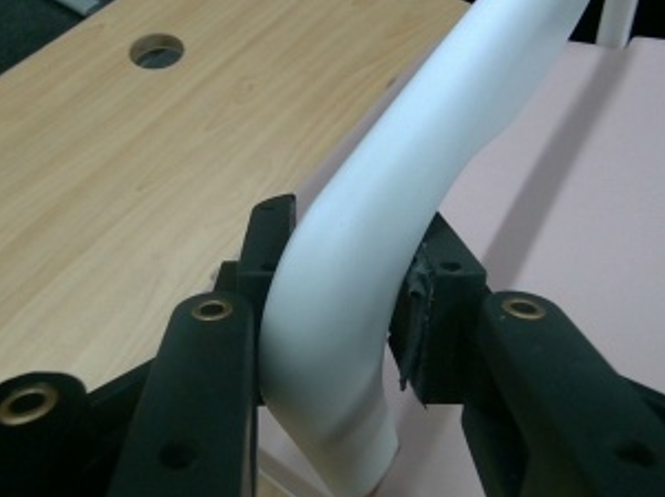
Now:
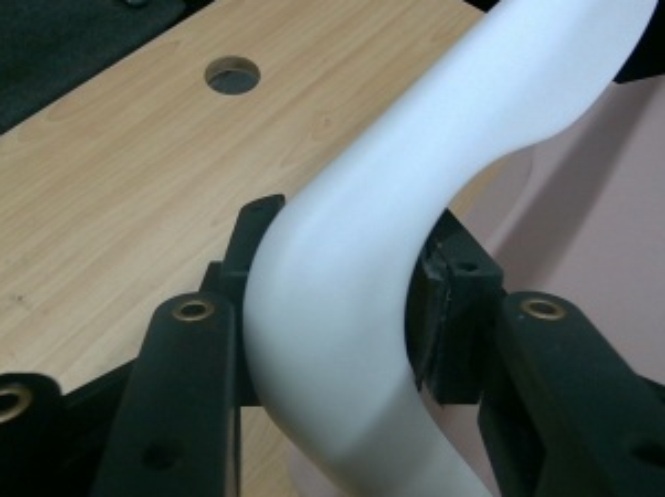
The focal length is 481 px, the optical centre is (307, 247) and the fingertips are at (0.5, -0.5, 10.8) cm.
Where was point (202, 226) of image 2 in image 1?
[127, 192]
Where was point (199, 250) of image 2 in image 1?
[125, 214]
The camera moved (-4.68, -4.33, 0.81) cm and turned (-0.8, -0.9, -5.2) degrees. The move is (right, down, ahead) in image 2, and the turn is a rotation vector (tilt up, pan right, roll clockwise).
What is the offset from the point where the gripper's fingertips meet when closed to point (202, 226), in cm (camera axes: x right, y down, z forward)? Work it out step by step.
Match in image 1: (127, 192)
Lens distortion: small
Without the rotation = (127, 192) rotated by (0.8, 0.9, 5.2) degrees = (141, 170)
Shift in x = 141 − 202 = -61 px
Pixels from centre = 141 − 307 = -166 px
Depth = (focal length × move right − pixels from centre × move ahead) / shift = (481 × (-4.68) − (-166) × 0.81) / (-61) = (-2251.08 − (-134.46)) / (-61) = -2116.62 / (-61) = 34.7 cm
Right of the camera = (x − centre x) × depth / focal length = (202 − 307) × 34.7 / 481 = -7.6 cm
Down from the camera = (y − centre y) × depth / focal length = (226 − 247) × 34.7 / 481 = -1.5 cm
Offset = (right, down, depth) − fingertips = (-7.6, -1.5, 34.7) − (0.5, -0.5, 10.8) = (-8.1, -1.0, 23.9) cm
If I closed now, would that point be between the fingertips? no
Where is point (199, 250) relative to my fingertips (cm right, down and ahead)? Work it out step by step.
Match in image 1: (125, 214)
Lens distortion: small
Without the rotation = (125, 214) rotated by (0.8, 0.9, 5.2) degrees = (137, 192)
Shift in x = 137 − 199 = -62 px
Pixels from centre = 137 − 307 = -170 px
Depth = (focal length × move right − pixels from centre × move ahead) / shift = (481 × (-4.68) − (-170) × 0.81) / (-62) = (-2251.08 − (-137.7)) / (-62) = -2113.38 / (-62) = 34.1 cm
Right of the camera = (x − centre x) × depth / focal length = (199 − 307) × 34.1 / 481 = -7.7 cm
Down from the camera = (y − centre y) × depth / focal length = (250 − 247) × 34.1 / 481 = 0.2 cm
Offset = (right, down, depth) − fingertips = (-7.7, 0.2, 34.1) − (0.5, -0.5, 10.8) = (-8.2, 0.7, 23.3) cm
If I closed now, would that point be between the fingertips? no
